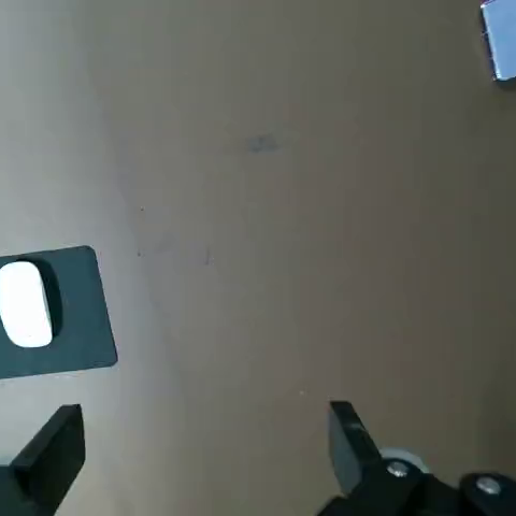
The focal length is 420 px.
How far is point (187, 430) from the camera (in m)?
0.57
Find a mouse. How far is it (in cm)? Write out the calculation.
Position in the image: (23, 305)
Edges: (14, 263), (31, 347)
Size in the image = sqrt((31 - 14)^2 + (347 - 263)^2) = 86 px
Actual size ≈ 11.0 cm
Distance from the camera = focal length * actual size / size in the image = 420 * 11.0 / 86 = 53.7 cm
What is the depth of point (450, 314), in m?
0.53
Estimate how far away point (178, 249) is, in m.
0.52
